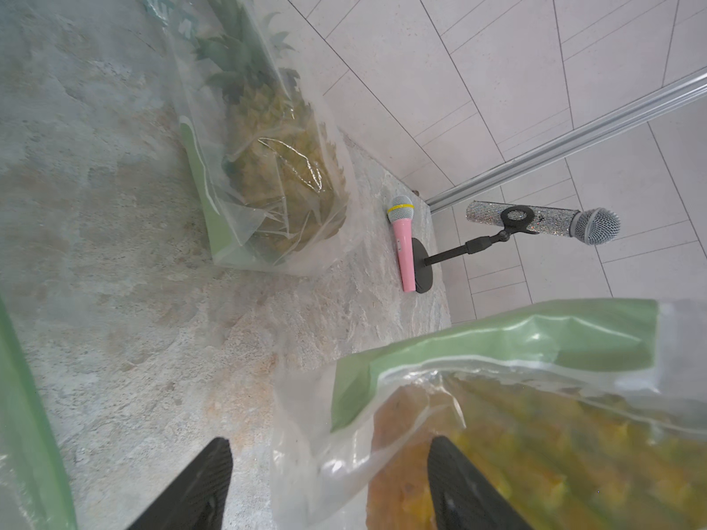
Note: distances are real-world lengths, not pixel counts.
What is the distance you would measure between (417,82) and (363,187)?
18.0 centimetres

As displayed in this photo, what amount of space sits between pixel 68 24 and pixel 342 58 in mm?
334

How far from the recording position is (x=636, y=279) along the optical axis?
606 millimetres

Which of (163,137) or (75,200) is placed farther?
(163,137)

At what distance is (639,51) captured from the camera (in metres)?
0.521

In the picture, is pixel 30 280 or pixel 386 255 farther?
pixel 386 255

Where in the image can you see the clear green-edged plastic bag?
(516, 349)

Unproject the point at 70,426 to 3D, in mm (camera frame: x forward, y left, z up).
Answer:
(164, 174, -92)

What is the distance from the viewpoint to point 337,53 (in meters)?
0.452

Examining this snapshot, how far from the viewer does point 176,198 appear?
257 millimetres

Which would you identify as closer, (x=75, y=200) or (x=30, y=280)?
(x=30, y=280)

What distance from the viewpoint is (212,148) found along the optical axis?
0.223 metres

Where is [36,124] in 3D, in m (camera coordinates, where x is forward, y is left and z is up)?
(0.190, 0.218, 0.091)

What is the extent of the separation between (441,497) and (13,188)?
10.91 inches

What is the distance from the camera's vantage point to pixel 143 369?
203 millimetres

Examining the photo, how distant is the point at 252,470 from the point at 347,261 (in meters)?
0.277

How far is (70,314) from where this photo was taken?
178mm

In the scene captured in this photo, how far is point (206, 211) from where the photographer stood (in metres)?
0.215
